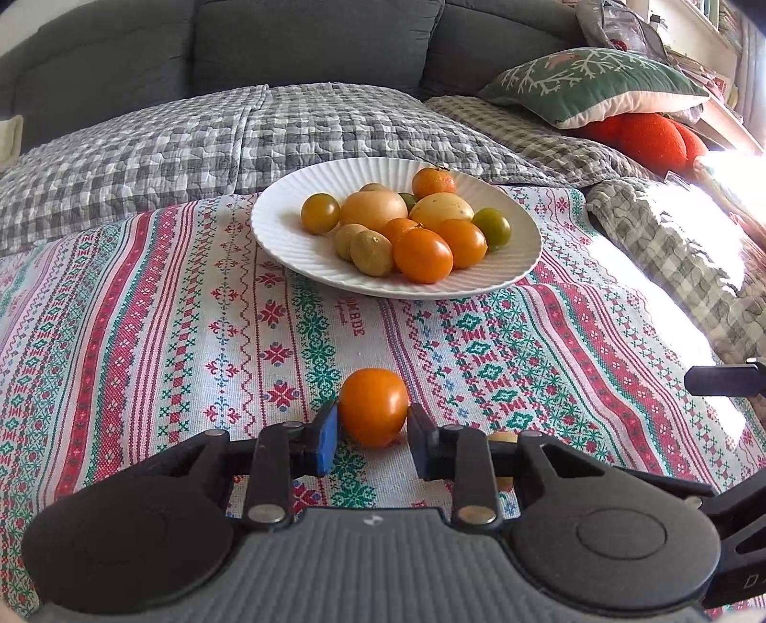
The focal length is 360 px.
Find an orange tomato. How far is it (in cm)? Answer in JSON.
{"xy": [374, 413], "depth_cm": 14.3}
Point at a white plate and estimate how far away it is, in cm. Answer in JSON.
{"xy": [287, 249], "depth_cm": 21.1}
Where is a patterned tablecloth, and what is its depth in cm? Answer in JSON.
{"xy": [143, 335], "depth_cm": 18.9}
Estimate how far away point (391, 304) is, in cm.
21.5
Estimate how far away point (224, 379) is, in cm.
17.5
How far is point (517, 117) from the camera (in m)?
0.557
